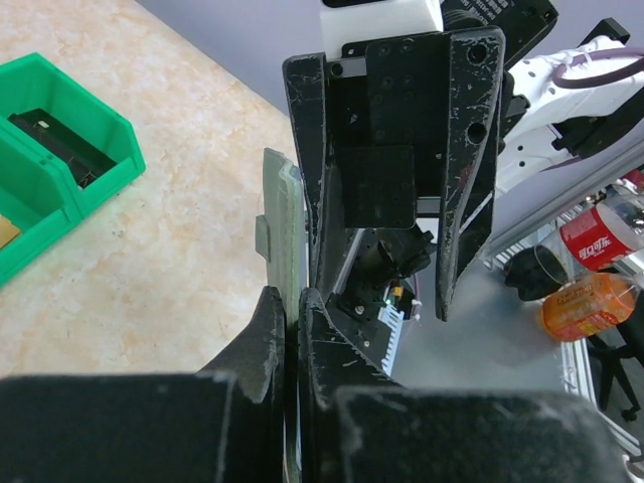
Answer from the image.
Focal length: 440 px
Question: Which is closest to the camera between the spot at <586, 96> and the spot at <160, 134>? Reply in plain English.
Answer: Going with the spot at <586, 96>.

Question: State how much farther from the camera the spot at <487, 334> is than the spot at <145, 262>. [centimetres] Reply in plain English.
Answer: I'd say 30 cm.

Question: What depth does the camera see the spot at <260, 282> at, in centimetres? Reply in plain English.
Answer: It's roughly 60 cm from the lens.

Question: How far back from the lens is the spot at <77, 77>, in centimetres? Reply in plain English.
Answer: Estimated at 62 cm.

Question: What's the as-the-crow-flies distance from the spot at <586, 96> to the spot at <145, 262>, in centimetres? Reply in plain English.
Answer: Around 49 cm.

